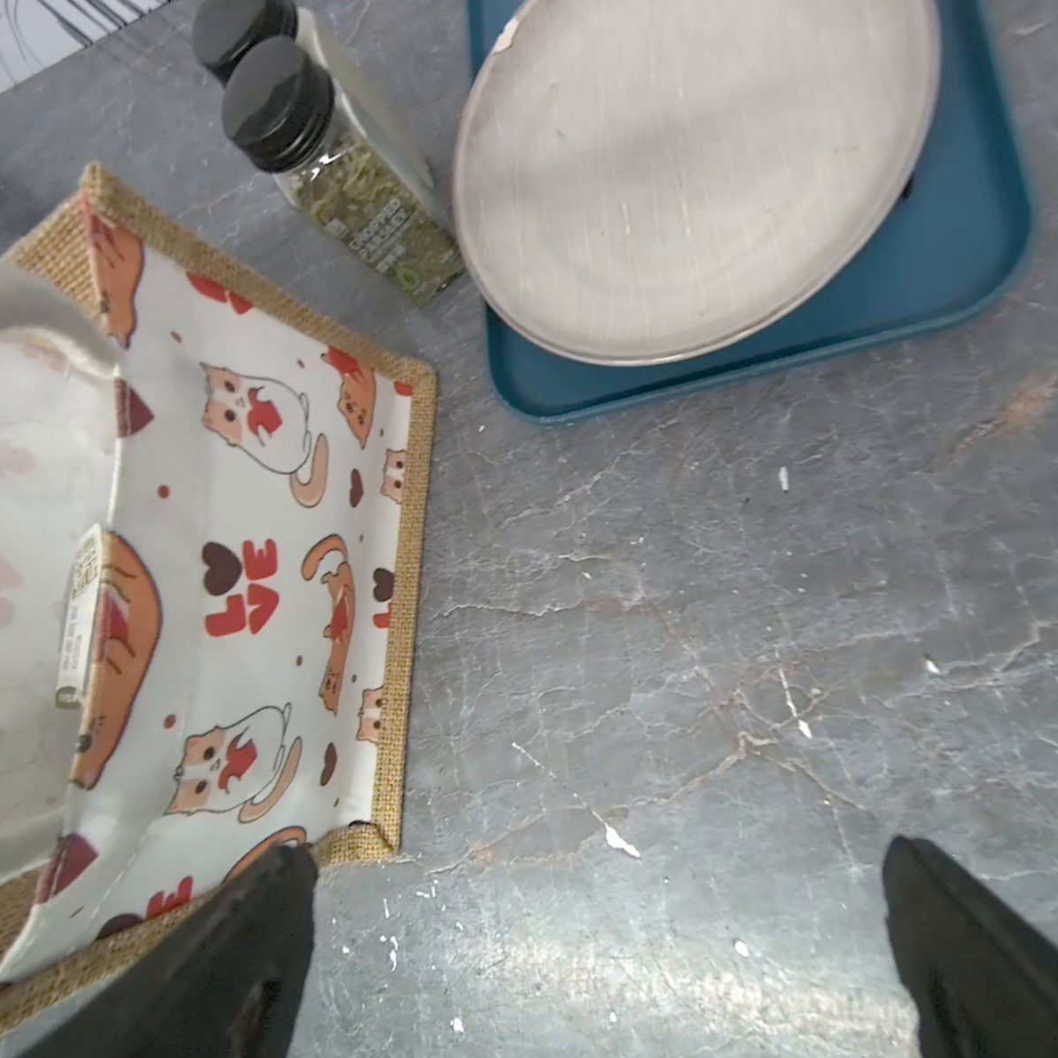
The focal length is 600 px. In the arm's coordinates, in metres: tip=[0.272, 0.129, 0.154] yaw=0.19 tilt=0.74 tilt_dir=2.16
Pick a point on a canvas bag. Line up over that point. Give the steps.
Canvas bag: at (133, 584)
Going straight down, the gripper lands at: (730, 755)
Error right in the picture ~ -0.132 m
Error up in the picture ~ 0.048 m
Picture right, in the arm's axes = (cos(yaw), sin(yaw)) = (cos(0.19), sin(0.19)) = (0.982, 0.189)
Picture up, in the arm's axes = (-sin(yaw), cos(yaw)) = (-0.189, 0.982)
Move = error right * picture right + error up * picture up = -0.132 * (0.982, 0.189) + 0.048 * (-0.189, 0.982) = (-0.139, 0.022) m
Goal = tip + move = (0.272, 0.129) + (-0.139, 0.022) = (0.133, 0.151) m
Length of the move = sqrt((-0.139)**2 + 0.022**2) = 0.141 m
Lined up already (within 0.02 m)? 0.141 >= 0.02, so no
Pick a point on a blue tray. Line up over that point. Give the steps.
Blue tray: at (940, 261)
Going straight down, the gripper lands at: (730, 755)
Error right in the picture ~ 0.086 m
Error up in the picture ~ 0.172 m
Picture right, in the arm's axes = (cos(yaw), sin(yaw)) = (cos(0.19), sin(0.19)) = (0.982, 0.189)
Picture up, in the arm's axes = (-sin(yaw), cos(yaw)) = (-0.189, 0.982)
Move = error right * picture right + error up * picture up = 0.086 * (0.982, 0.189) + 0.172 * (-0.189, 0.982) = (0.052, 0.185) m
Goal = tip + move = (0.272, 0.129) + (0.052, 0.185) = (0.324, 0.314) m
Length of the move = sqrt(0.052**2 + 0.185**2) = 0.192 m
Lined up already (within 0.02 m)? 0.192 >= 0.02, so no
